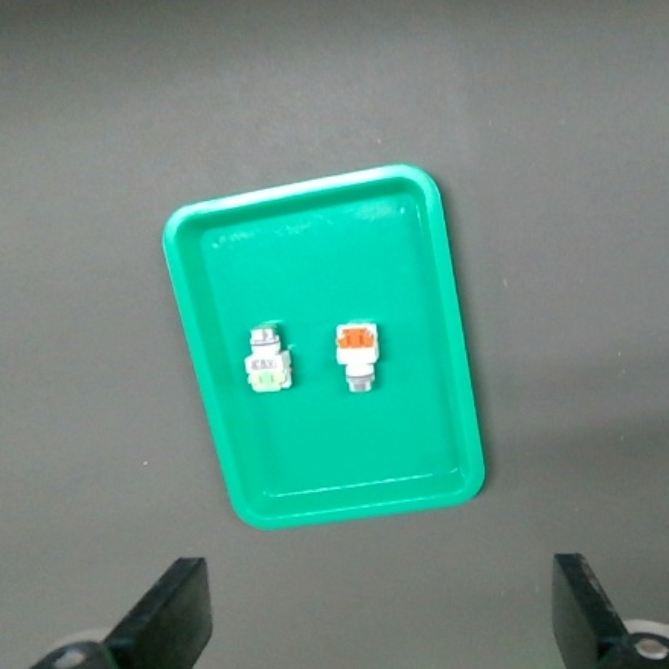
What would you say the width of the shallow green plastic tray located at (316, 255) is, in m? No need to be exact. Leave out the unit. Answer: 0.27
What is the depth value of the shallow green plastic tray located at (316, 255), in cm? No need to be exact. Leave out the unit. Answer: 58
